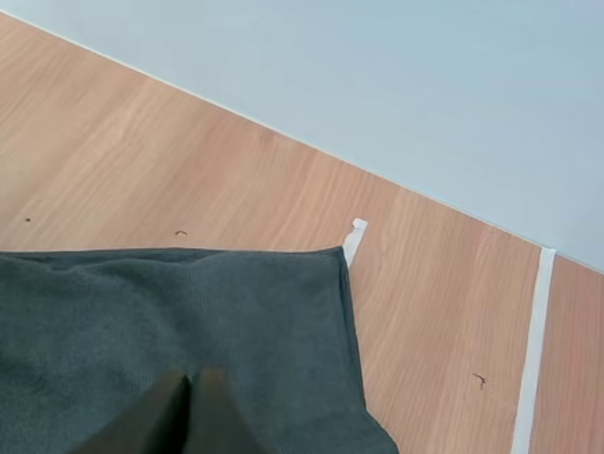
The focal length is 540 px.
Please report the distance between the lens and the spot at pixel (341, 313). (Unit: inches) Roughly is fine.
Around 16 inches.
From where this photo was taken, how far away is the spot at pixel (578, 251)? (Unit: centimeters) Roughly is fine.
Close to 49 centimeters.
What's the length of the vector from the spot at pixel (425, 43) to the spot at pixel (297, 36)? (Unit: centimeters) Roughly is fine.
Around 10 centimeters.
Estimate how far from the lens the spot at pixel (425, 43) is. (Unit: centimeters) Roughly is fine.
Roughly 40 centimeters.
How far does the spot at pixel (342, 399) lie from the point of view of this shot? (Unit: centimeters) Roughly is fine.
About 37 centimeters.
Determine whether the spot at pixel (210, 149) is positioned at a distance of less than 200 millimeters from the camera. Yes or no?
No.
